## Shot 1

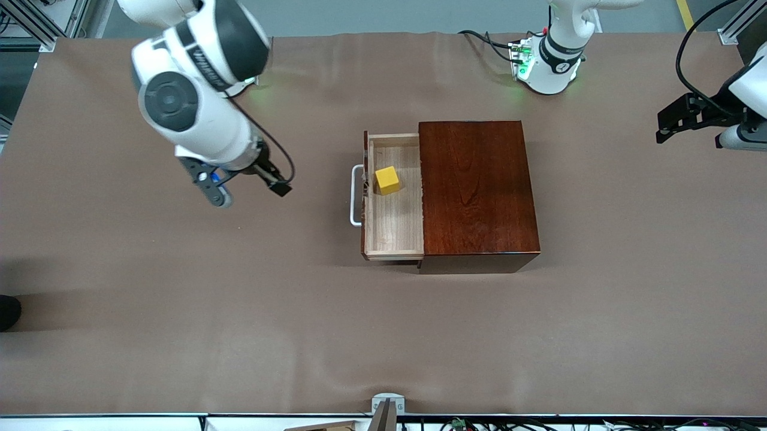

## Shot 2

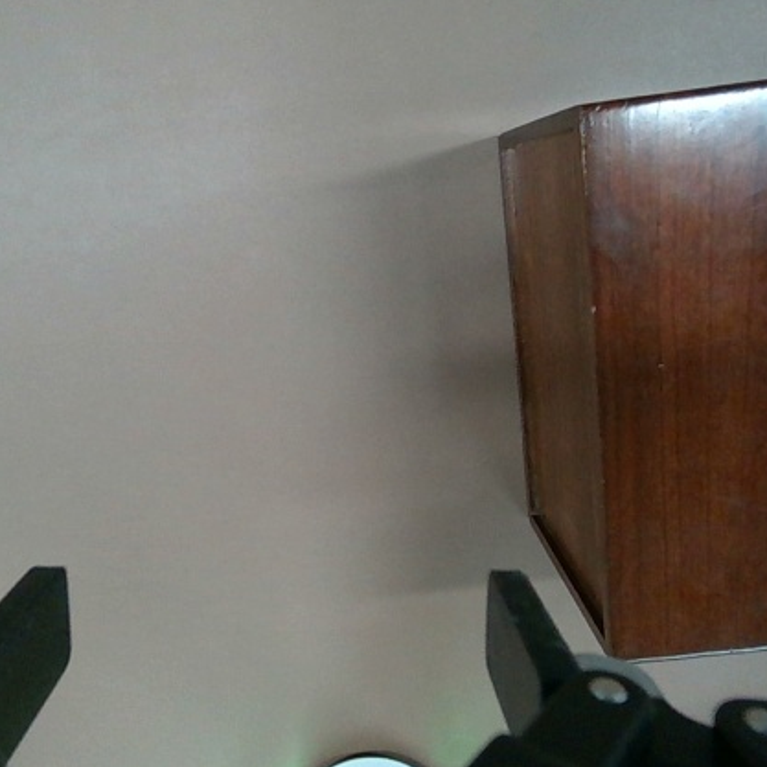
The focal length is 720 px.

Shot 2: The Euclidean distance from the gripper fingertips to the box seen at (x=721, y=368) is 347 millimetres.
